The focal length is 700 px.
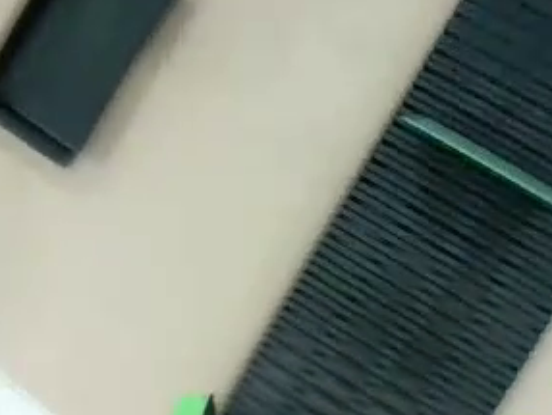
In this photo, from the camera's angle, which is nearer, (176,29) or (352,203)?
(352,203)

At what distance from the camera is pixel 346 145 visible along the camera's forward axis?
0.527m

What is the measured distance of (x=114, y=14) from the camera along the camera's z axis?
0.585m

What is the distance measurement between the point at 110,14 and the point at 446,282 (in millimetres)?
365

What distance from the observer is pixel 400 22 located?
523mm

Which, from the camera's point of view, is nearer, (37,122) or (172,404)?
(172,404)

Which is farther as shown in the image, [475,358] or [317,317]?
[317,317]

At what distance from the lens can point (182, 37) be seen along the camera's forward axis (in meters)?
0.568

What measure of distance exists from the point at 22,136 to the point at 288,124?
22.9cm

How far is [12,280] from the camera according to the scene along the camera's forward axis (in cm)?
59.4

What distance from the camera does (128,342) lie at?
0.561m

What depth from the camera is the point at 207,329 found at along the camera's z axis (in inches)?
21.46

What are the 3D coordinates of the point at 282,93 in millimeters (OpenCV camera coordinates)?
(4, -90, 542)

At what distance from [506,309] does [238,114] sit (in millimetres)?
256

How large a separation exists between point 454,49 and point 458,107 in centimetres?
4.4

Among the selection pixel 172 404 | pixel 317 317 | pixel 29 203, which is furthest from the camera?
pixel 29 203

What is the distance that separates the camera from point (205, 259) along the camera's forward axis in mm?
549

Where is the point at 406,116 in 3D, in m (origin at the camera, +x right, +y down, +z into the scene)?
(0.091, -0.065, 0.481)

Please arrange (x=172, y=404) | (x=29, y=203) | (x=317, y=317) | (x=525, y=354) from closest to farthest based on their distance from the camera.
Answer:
1. (x=525, y=354)
2. (x=317, y=317)
3. (x=172, y=404)
4. (x=29, y=203)

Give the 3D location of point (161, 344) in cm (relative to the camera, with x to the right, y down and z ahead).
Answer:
(-9.6, 11.0, 55.4)

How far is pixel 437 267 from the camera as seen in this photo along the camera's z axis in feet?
1.581

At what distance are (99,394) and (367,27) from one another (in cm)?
37.5

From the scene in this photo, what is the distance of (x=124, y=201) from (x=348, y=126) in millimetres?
195
